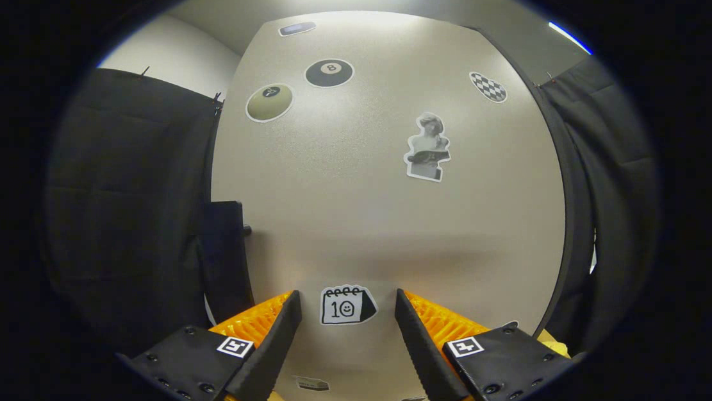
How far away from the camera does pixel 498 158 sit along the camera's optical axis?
0.510ft

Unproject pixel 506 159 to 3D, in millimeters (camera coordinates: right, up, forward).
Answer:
(138, 47, 156)

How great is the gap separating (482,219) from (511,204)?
0.125ft

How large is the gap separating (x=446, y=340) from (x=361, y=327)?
3.22 inches

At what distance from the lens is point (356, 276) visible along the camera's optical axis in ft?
0.461

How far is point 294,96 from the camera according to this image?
0.538ft

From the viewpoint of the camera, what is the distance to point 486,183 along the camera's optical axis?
0.151 metres

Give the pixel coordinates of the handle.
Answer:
(223, 262)

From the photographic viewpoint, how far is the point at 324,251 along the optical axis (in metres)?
0.143

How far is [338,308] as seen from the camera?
0.448 feet

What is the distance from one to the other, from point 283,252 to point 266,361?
9.3 centimetres

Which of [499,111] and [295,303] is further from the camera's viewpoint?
[499,111]

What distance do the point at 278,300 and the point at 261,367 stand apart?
6.9 cm

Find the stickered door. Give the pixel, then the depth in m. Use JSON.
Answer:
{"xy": [386, 230], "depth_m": 0.146}

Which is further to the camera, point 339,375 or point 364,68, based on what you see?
point 364,68

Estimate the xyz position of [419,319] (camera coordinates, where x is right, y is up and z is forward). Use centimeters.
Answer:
(3.6, -7.1, 9.3)

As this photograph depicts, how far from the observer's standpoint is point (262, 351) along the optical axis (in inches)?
2.34

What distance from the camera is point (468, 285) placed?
13.9 centimetres
